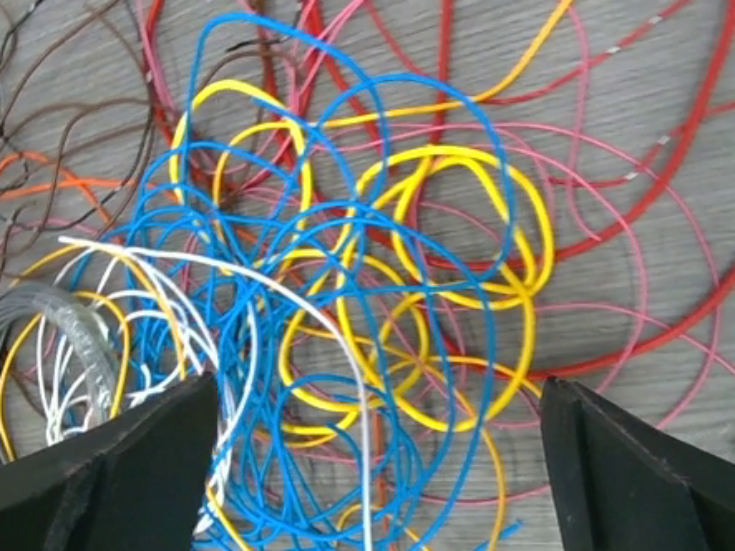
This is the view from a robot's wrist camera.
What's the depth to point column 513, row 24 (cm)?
about 23 cm
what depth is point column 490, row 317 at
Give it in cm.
about 20 cm
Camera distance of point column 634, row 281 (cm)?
about 21 cm
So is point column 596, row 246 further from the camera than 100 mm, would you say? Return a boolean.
true
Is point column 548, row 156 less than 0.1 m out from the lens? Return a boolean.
false
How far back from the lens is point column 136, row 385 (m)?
about 0.27 m
